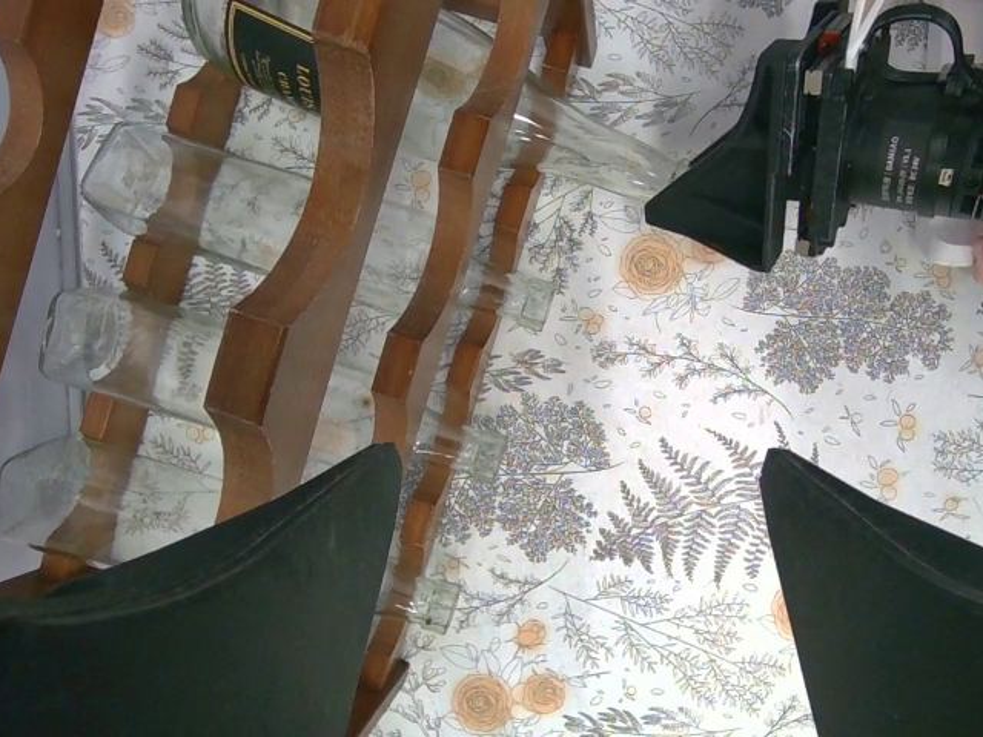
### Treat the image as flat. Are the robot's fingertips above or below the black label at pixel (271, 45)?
Below

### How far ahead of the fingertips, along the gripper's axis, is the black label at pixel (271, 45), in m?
Around 0.256 m

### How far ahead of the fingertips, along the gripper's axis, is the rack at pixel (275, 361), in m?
Around 0.032 m

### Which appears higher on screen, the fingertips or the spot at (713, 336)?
The spot at (713, 336)

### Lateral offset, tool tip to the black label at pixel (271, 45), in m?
Left: 0.160 m

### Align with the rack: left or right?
Left

